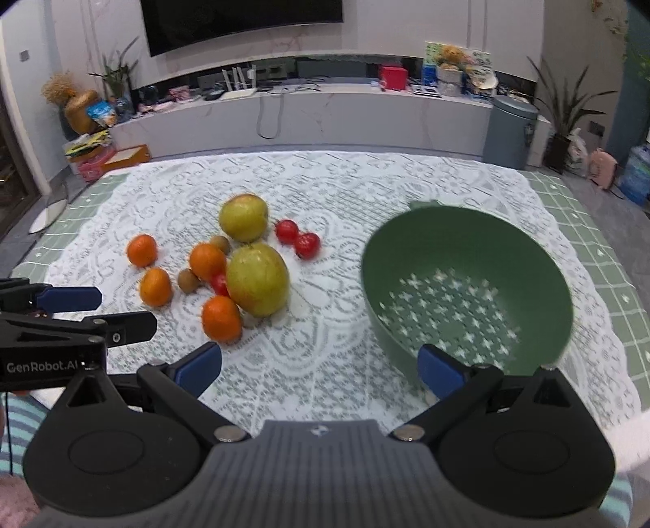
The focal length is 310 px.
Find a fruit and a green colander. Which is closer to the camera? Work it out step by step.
Fruit: at (256, 273), depth ≈ 27.8 cm
Green colander: at (454, 279), depth ≈ 32.9 cm
Compare the depths: 27.8 < 32.9
Answer: fruit
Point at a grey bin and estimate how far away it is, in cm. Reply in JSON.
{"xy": [513, 120], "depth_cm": 107.2}
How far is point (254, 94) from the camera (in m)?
1.449
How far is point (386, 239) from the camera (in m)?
0.285
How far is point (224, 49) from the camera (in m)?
1.416
